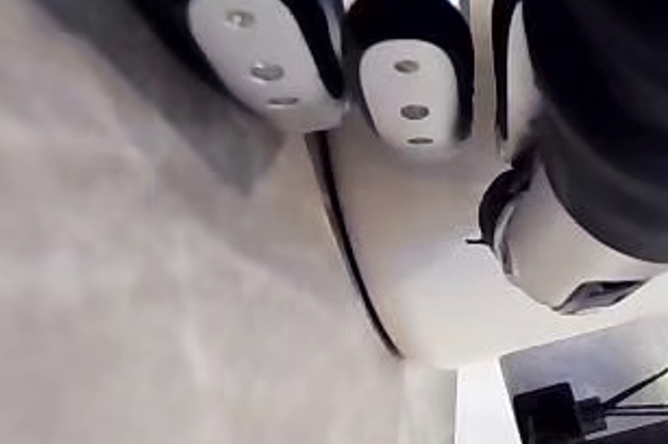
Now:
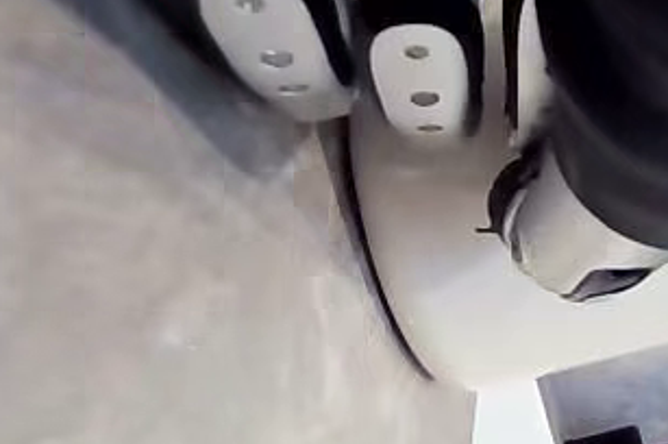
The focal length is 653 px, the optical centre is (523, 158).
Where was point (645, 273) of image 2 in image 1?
on the gripper
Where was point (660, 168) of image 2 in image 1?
on the gripper
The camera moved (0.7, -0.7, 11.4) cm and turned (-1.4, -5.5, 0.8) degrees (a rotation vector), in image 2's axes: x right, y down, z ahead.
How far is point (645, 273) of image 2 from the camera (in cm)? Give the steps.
Same point in image 1: it moves with the camera, so can't triangulate
Estimated depth ~ 9.7 cm
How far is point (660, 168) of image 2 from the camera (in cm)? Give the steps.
Same point in image 1: it moves with the camera, so can't triangulate
Estimated depth ~ 6.9 cm
